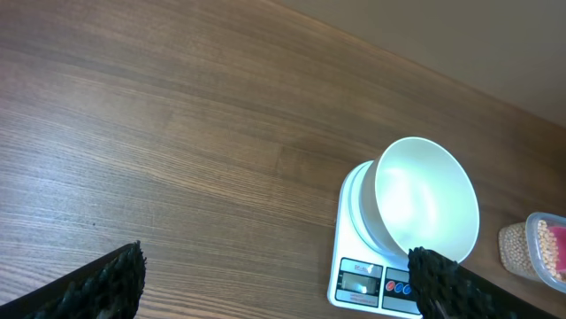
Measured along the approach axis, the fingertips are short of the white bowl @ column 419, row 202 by 288 mm.
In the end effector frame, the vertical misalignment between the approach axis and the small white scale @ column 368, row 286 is 252 mm down.
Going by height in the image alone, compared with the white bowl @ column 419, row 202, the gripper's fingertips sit lower.
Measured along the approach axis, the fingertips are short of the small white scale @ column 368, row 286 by 202 mm.
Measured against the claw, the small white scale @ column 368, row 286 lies right.
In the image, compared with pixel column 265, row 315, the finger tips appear higher.
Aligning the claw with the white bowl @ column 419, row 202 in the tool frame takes 205 mm to the right and 174 mm down.
